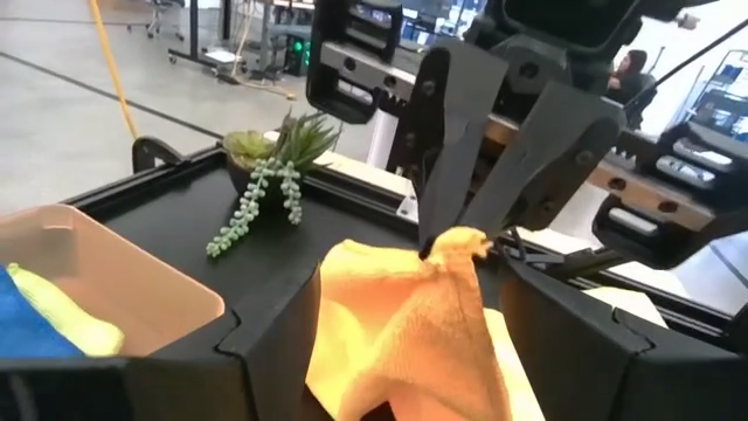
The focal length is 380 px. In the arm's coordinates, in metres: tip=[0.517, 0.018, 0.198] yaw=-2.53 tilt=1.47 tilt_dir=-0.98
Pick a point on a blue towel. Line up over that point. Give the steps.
Blue towel: at (32, 339)
Going straight down, the gripper lands at: (412, 279)
Offset right in the picture ~ -0.192 m
Offset up in the picture ~ 0.085 m (measured in the arm's xy plane; from this camera angle, the point appears below the landing spot)
Picture right, in the arm's axes = (cos(yaw), sin(yaw)) = (cos(-2.53), sin(-2.53)) = (-0.819, -0.574)
Picture up, in the arm's axes = (-sin(yaw), cos(yaw)) = (0.574, -0.819)
Move = offset right * picture right + offset up * picture up = -0.192 * (-0.819, -0.574) + 0.085 * (0.574, -0.819) = (0.206, 0.041) m
Goal = tip + move = (0.517, 0.018) + (0.206, 0.041) = (0.723, 0.059) m
Distance to move = sqrt(0.206**2 + 0.041**2) = 0.210 m
Lined up already (within 0.02 m)? 0.210 >= 0.02, so no
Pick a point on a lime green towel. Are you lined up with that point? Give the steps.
Lime green towel: at (95, 335)
Going straight down, the gripper lands at: (412, 279)
Offset right in the picture ~ -0.168 m
Offset up in the picture ~ 0.103 m (measured in the arm's xy plane; from this camera angle, the point appears below the landing spot)
Picture right, in the arm's axes = (cos(yaw), sin(yaw)) = (cos(-2.53), sin(-2.53)) = (-0.819, -0.574)
Picture up, in the arm's axes = (-sin(yaw), cos(yaw)) = (0.574, -0.819)
Move = offset right * picture right + offset up * picture up = -0.168 * (-0.819, -0.574) + 0.103 * (0.574, -0.819) = (0.197, 0.012) m
Goal = tip + move = (0.517, 0.018) + (0.197, 0.012) = (0.714, 0.030) m
Distance to move = sqrt(0.197**2 + 0.012**2) = 0.197 m
Lined up (within 0.02 m)? 0.197 >= 0.02, so no
